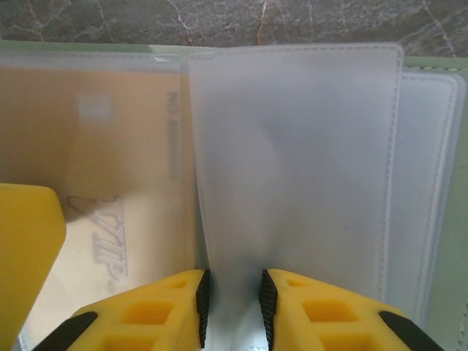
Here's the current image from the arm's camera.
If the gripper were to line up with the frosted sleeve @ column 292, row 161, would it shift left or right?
It's right for the frosted sleeve @ column 292, row 161.
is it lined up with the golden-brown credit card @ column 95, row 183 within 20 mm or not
no
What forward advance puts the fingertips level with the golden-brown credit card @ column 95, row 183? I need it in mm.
11 mm forward.
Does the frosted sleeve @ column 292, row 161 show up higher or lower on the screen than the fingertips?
In the image, the frosted sleeve @ column 292, row 161 appears higher than the fingertips.
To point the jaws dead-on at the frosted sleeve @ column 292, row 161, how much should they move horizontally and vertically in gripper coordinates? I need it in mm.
Move 16 mm right and 39 mm up.
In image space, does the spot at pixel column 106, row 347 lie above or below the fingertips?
In the image, the spot at pixel column 106, row 347 is below the fingertips.
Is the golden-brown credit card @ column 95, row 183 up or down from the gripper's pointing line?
You'd move up.
